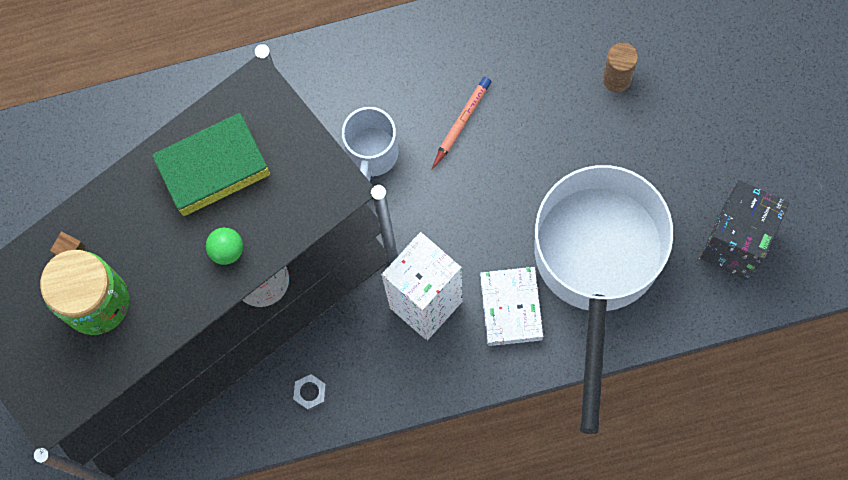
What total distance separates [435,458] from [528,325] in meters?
0.915

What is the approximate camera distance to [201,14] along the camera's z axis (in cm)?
315.3

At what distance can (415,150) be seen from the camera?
217.2 centimetres

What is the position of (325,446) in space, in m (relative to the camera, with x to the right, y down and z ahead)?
(-0.124, 0.260, 2.088)

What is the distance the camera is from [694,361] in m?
2.976

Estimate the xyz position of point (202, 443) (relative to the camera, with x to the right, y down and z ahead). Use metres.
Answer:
(-0.280, 0.257, 2.093)

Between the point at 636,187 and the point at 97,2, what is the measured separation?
144.5 centimetres

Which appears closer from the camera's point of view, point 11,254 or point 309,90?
point 11,254

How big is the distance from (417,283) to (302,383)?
259 millimetres

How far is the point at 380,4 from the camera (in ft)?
10.326

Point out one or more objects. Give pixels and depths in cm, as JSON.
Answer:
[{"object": "nut", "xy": [304, 383], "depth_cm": 208.6}]

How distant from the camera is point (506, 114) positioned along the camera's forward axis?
7.152ft

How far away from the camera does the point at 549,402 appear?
2.967 m

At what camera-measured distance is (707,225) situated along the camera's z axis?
2139 mm

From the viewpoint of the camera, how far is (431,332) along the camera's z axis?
209.3cm

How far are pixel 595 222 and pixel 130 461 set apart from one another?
0.666 metres

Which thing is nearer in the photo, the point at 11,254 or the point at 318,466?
the point at 11,254

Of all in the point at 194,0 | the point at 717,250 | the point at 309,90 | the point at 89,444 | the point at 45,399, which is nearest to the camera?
the point at 45,399
